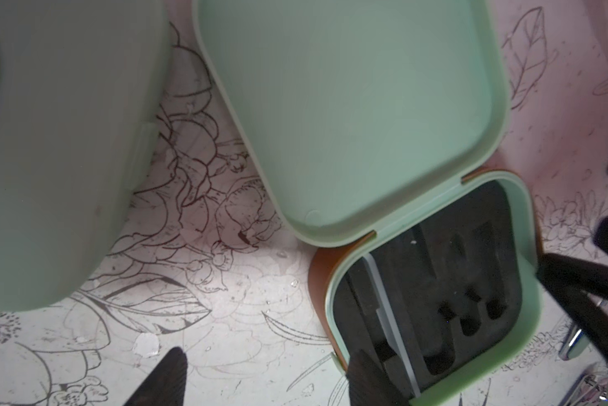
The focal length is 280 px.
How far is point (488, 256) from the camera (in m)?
0.138
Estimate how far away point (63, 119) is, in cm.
7.3
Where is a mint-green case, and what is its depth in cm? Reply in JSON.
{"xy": [353, 59], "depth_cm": 11.0}
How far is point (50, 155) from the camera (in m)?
0.075
